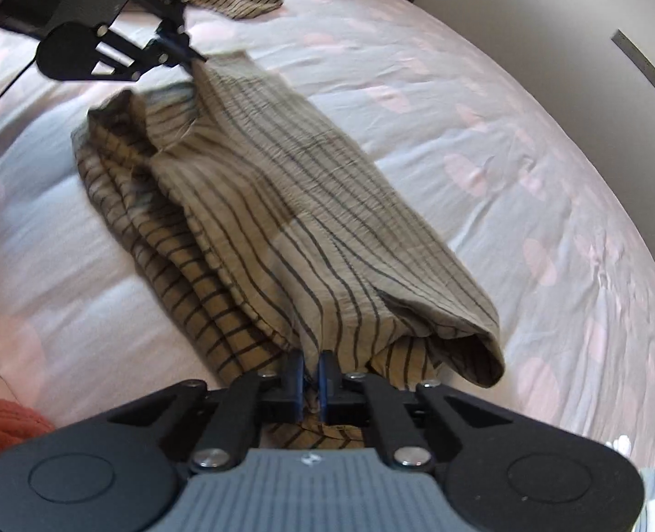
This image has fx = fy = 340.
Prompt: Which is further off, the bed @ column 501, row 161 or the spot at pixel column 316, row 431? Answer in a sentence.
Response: Out of the bed @ column 501, row 161 and the spot at pixel column 316, row 431, the one further from the camera is the bed @ column 501, row 161.

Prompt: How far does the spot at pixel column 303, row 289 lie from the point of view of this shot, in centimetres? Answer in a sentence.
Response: Along the camera's viewing axis, the spot at pixel column 303, row 289 is 18.2 cm out.

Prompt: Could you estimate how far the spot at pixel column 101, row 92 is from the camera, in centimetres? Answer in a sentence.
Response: From the viewpoint of this photo, the spot at pixel column 101, row 92 is 26.8 cm away.

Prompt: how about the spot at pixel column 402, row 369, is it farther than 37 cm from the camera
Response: No

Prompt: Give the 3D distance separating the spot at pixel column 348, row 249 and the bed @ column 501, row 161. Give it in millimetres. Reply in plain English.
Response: Straight-line distance, the spot at pixel column 348, row 249 to the bed @ column 501, row 161: 412 mm.

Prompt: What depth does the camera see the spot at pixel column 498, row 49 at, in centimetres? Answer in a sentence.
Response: From where the picture was taken, the spot at pixel column 498, row 49 is about 148.0 cm away.

